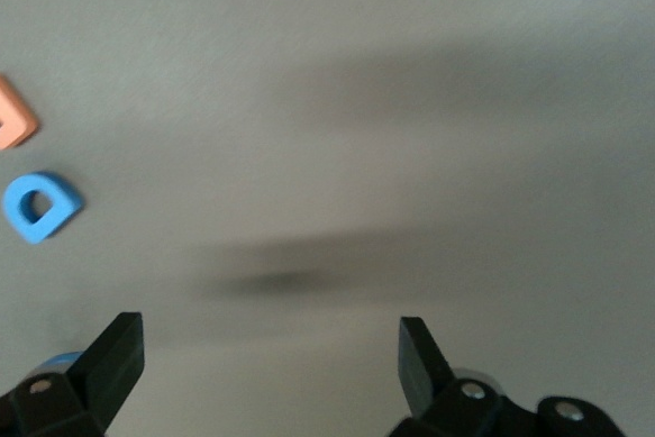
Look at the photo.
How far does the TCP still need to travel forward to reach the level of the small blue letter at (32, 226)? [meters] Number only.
0.043
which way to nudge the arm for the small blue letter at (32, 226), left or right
left
